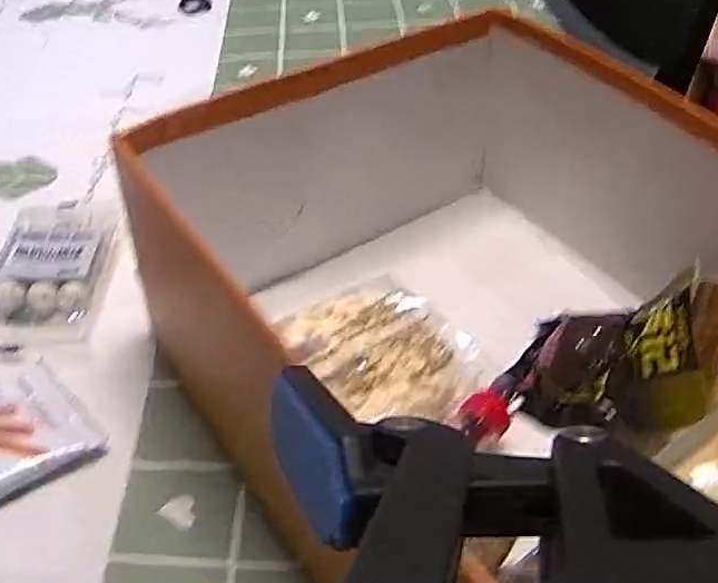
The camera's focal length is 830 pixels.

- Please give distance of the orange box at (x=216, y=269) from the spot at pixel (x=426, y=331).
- They're about 127 mm apart.
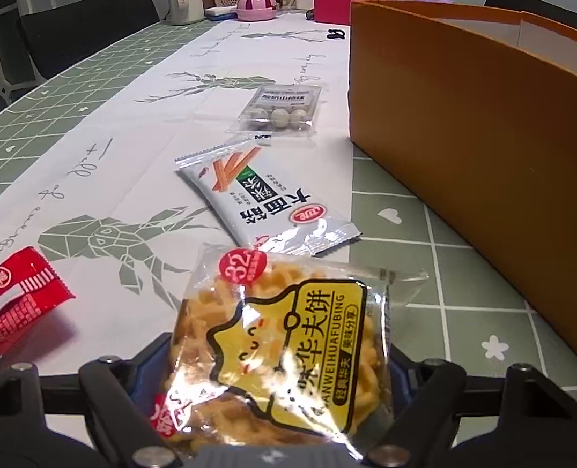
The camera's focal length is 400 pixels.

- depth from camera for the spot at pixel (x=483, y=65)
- I'd say 167 mm.
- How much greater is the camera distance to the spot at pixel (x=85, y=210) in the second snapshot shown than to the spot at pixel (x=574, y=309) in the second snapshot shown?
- The spot at pixel (x=85, y=210) in the second snapshot shown is 106 mm farther back.
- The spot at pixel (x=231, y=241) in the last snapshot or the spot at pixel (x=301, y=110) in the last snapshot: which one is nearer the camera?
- The spot at pixel (x=231, y=241) in the last snapshot, by the look of it.
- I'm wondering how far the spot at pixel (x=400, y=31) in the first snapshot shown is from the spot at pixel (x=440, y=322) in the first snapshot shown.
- Looks like 356 mm.
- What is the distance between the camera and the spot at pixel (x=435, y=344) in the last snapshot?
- Maybe 169 mm.
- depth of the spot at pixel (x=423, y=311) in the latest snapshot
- Estimated at 184 mm.
